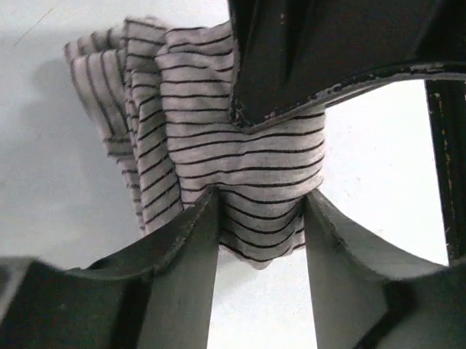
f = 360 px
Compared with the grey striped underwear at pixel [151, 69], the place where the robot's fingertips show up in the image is lower.
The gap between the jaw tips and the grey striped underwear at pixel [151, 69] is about 6.8cm.
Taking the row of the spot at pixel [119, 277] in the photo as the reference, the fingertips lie above it.
